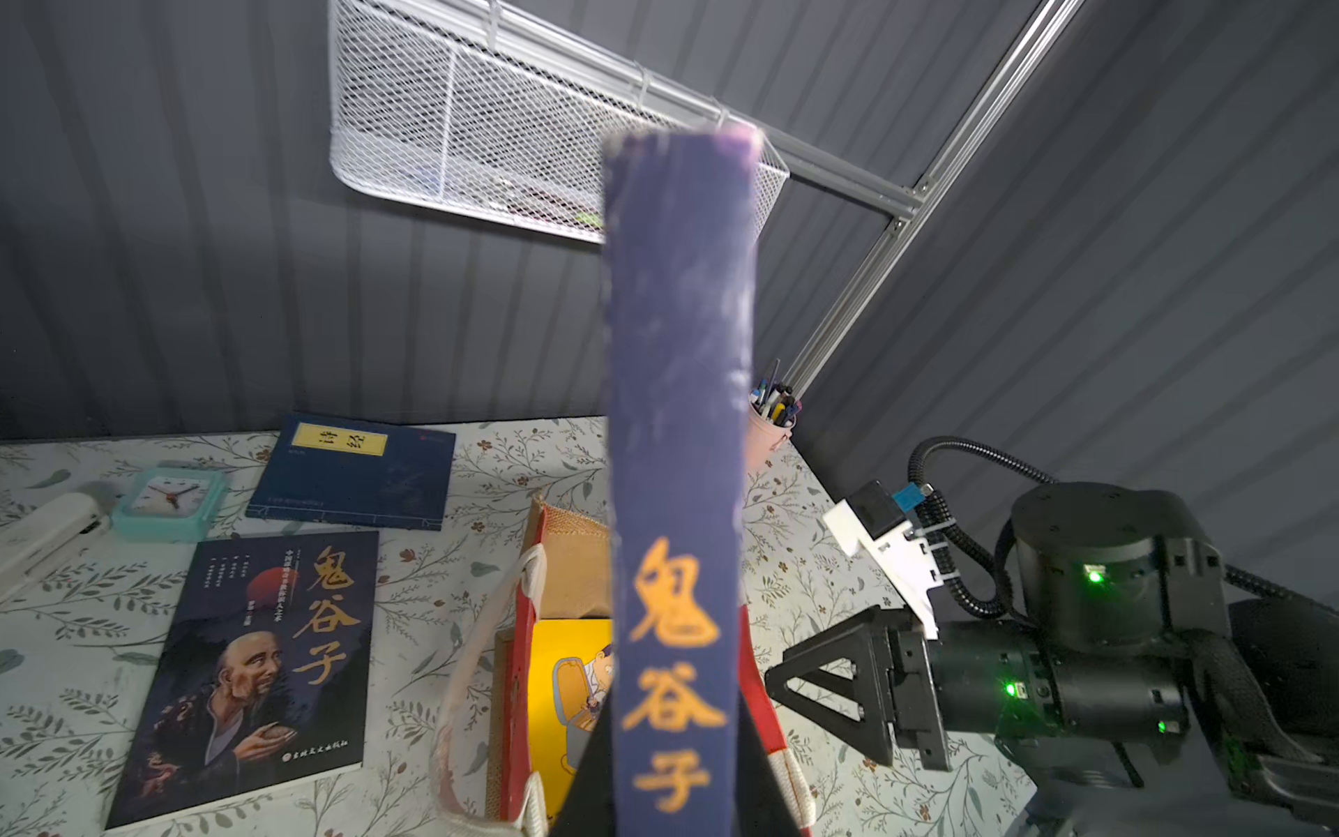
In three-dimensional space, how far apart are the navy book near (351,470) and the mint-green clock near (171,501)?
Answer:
about 6 inches
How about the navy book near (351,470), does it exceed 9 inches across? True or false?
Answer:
false
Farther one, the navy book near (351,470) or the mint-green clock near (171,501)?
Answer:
the navy book
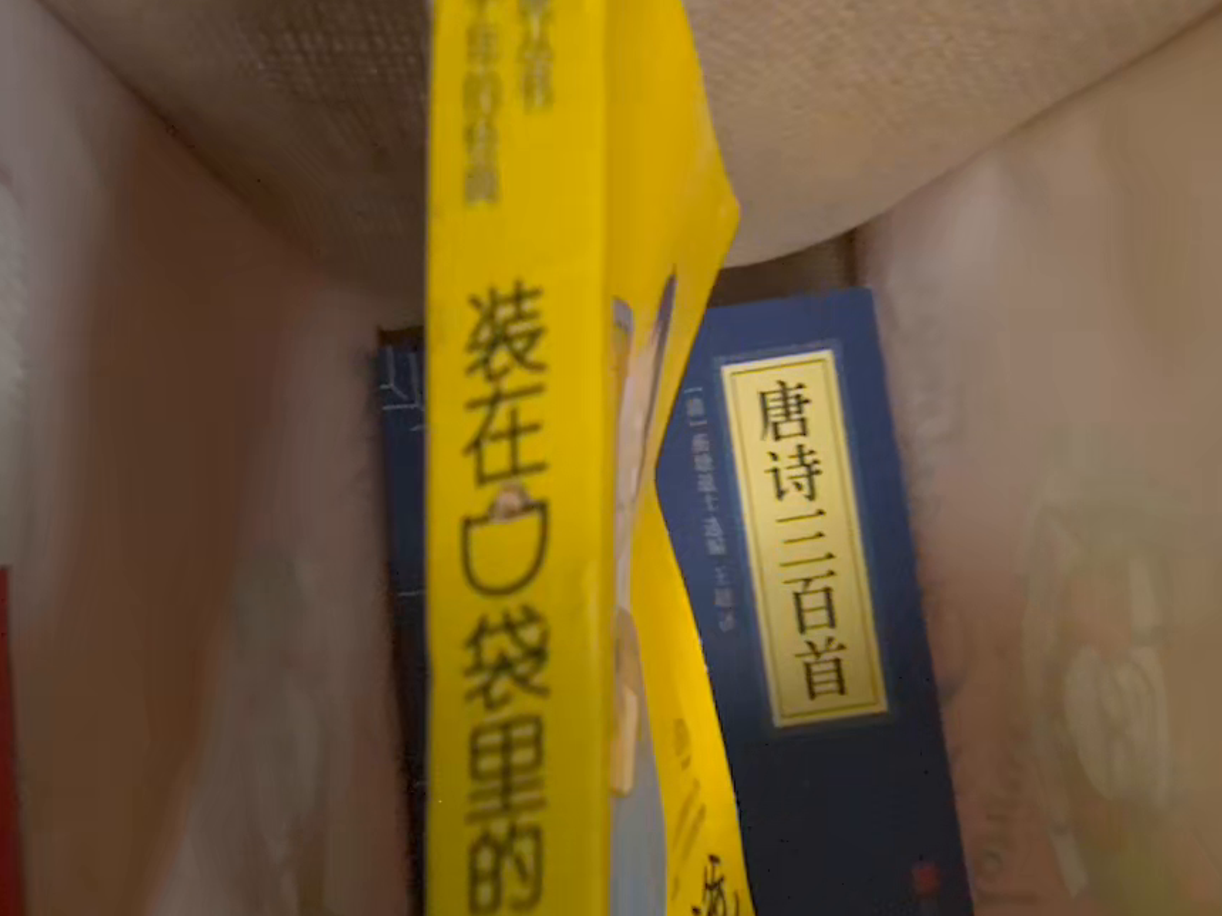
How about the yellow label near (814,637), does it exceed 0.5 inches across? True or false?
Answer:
true
